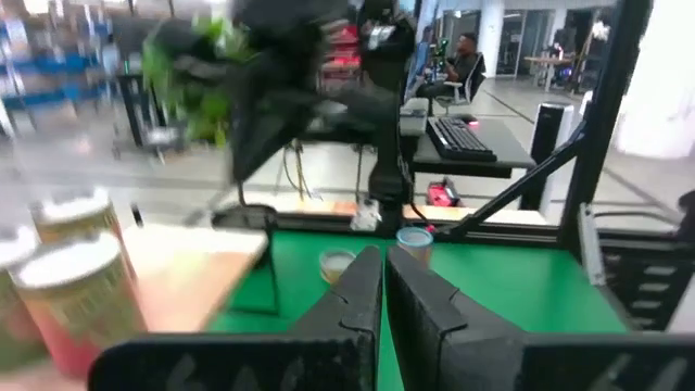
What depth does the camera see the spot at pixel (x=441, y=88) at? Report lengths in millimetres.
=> 4021 millimetres.
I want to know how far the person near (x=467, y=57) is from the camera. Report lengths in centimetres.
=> 418.5 centimetres.
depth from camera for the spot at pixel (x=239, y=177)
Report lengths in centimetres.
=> 25.5 centimetres.
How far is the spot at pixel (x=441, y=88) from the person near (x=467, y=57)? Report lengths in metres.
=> 0.584 metres.
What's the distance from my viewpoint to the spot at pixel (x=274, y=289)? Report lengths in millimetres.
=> 602 millimetres.
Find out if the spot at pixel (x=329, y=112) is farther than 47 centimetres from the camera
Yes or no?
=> No.
